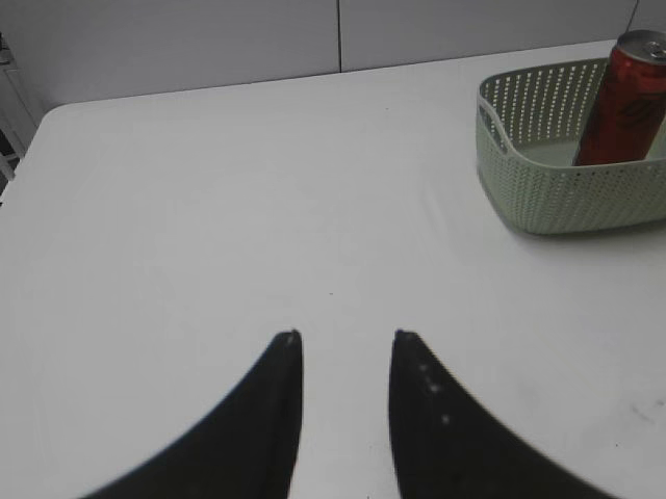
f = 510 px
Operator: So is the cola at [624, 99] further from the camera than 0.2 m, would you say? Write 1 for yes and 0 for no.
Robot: 1
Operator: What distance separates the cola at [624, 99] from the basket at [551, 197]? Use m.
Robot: ~0.093 m
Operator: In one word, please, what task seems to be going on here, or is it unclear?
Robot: Unclear
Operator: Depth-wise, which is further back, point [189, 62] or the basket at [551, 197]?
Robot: point [189, 62]
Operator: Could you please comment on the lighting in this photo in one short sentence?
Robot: The lighting is soft and fairly even, with no harsh shadows.
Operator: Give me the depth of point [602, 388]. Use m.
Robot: ~0.352 m
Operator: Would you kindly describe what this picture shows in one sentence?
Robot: A dark two-fingered gripper points over a mostly empty white table, with a pale grey-green basket holding a red can at the upper right.
